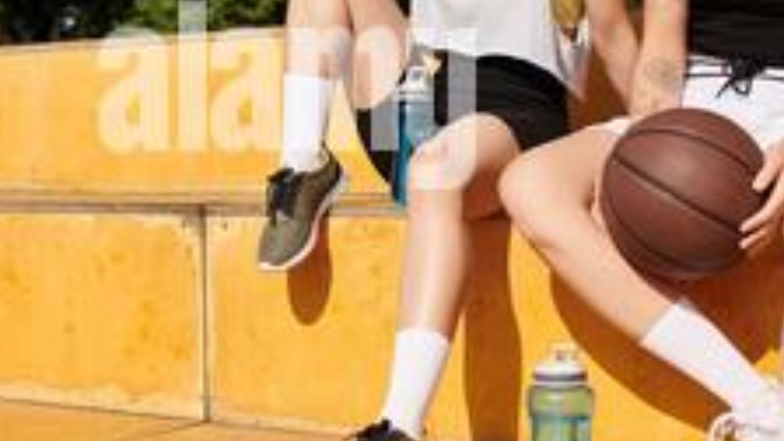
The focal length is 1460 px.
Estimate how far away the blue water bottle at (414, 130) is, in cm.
339.6
